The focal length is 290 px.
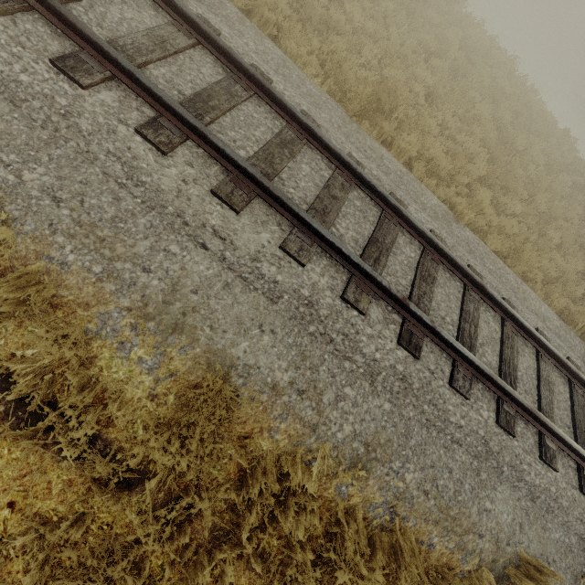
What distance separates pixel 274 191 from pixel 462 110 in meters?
9.18

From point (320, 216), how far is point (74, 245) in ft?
9.06

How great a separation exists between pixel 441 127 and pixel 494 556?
9.80 meters

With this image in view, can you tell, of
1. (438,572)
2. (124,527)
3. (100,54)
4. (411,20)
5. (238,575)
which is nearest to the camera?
(124,527)

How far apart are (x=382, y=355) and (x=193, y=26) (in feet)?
16.8

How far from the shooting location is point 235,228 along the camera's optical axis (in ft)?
10.9

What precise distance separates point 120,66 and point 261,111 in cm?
181

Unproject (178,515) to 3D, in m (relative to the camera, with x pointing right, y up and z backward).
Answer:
(-1.04, -2.04, -2.68)

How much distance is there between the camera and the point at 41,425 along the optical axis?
2328mm

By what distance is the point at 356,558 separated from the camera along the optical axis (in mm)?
2795

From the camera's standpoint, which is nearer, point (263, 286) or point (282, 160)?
point (263, 286)

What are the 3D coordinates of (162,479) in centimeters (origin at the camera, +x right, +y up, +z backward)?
(-124, -177, -277)

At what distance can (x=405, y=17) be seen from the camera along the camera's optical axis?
10.1m

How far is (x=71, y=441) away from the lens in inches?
97.5

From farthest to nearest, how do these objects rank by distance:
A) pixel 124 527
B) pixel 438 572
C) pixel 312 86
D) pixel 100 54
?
pixel 312 86
pixel 438 572
pixel 100 54
pixel 124 527

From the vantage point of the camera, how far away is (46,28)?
10.2 feet

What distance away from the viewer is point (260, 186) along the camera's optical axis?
11.6 feet

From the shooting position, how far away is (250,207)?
3537mm

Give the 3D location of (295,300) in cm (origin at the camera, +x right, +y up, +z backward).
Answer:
(4, -9, -344)

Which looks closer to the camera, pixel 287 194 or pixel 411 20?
pixel 287 194

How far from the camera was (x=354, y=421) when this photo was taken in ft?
10.9

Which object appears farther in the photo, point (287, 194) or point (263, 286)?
point (287, 194)

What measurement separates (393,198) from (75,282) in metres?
4.30
